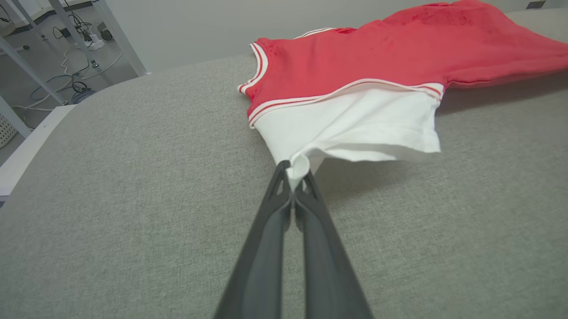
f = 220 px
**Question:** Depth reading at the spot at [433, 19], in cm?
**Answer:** 34.0 cm

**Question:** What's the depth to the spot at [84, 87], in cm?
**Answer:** 108.5 cm

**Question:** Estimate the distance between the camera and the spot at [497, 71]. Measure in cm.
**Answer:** 20.8 cm

